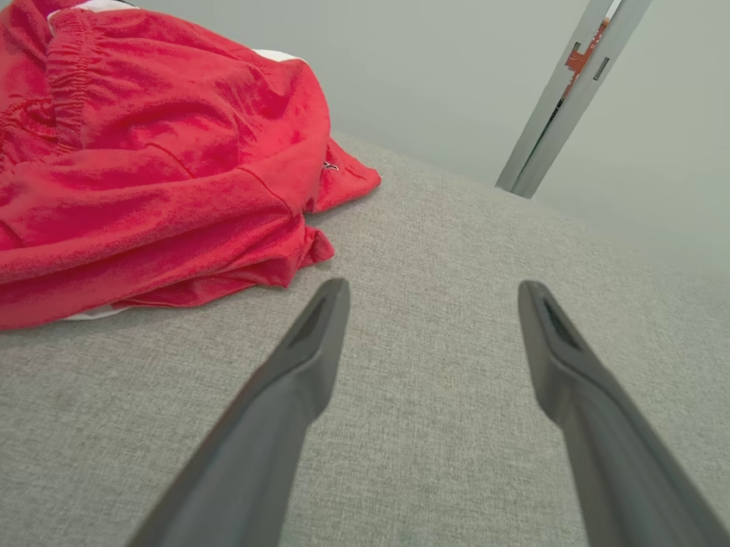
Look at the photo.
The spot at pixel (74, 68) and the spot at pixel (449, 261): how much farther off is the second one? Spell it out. nine centimetres
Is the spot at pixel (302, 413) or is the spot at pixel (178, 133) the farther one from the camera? the spot at pixel (178, 133)
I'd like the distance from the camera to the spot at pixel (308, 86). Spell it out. thirty-two centimetres
